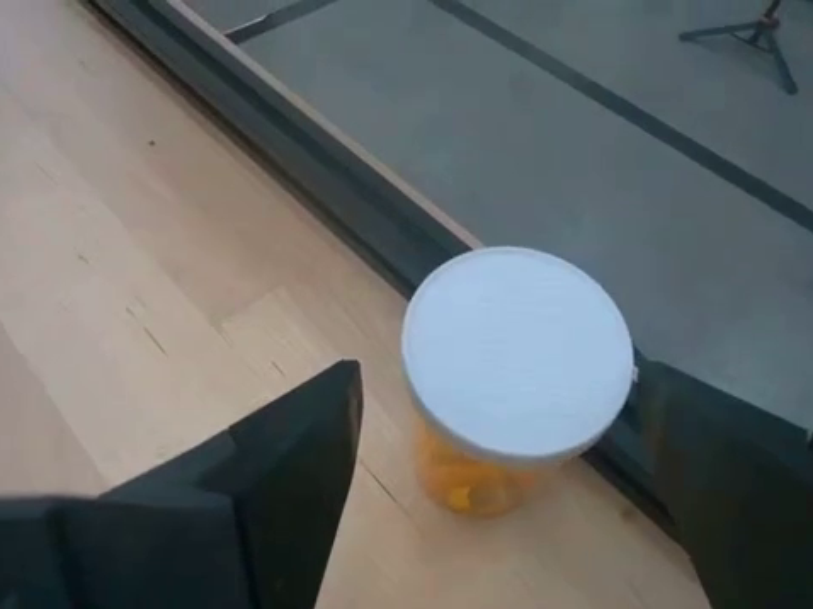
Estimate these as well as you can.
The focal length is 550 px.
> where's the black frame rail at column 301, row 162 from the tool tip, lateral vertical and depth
6.5cm to the left; 3.4cm up; 10.5cm forward
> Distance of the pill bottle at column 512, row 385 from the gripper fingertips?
About 1.3cm
